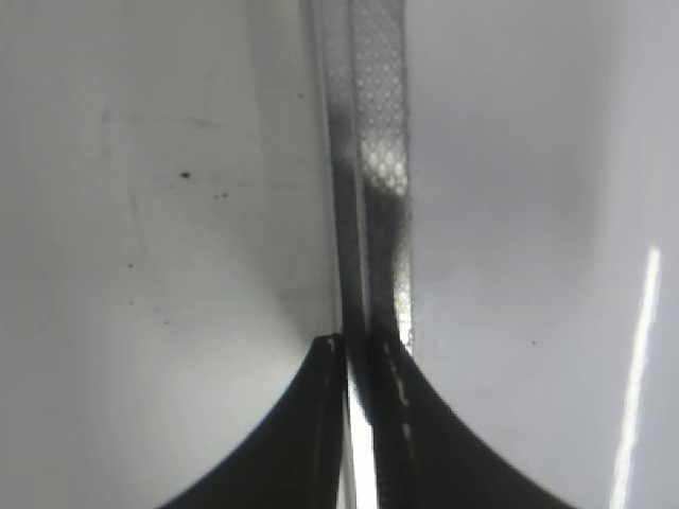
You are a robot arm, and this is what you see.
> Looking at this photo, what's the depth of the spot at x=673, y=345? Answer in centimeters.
14.2 centimeters
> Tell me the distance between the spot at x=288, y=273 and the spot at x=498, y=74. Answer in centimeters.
6.6 centimeters
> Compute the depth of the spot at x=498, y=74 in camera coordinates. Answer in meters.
0.114 meters
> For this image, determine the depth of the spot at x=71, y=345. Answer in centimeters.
12.4 centimeters
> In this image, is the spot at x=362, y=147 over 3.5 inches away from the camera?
yes
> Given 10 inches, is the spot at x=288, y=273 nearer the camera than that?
yes
